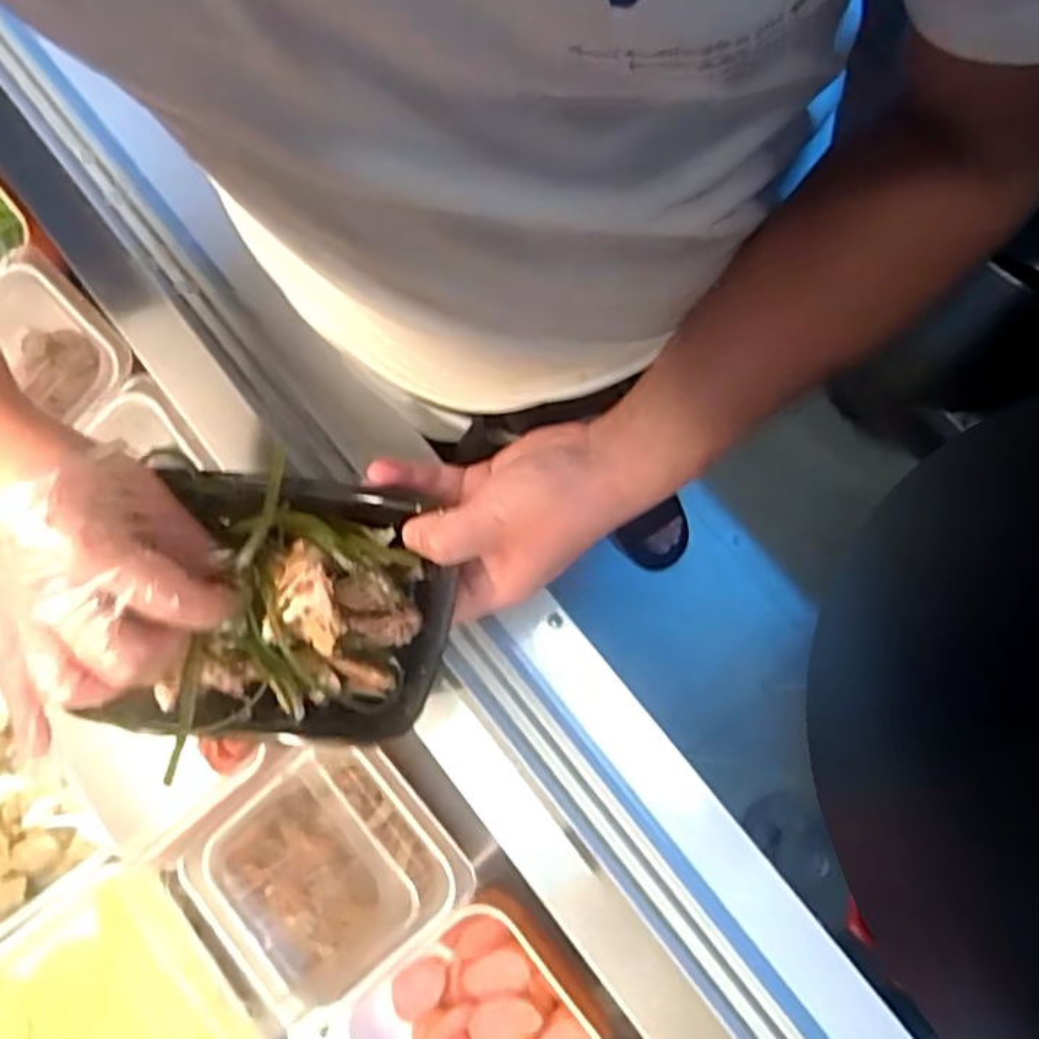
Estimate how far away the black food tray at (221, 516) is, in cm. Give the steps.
Edge pixels: (73, 712), (421, 712)
True span ≈ 18.5 cm
Apparent span = 421 - 73 = 348 px
Focal length ≈ 830 px
Distance from the camera = focal length × true span / apparent span = 830 × 18.5 / 348 = 44.1 cm
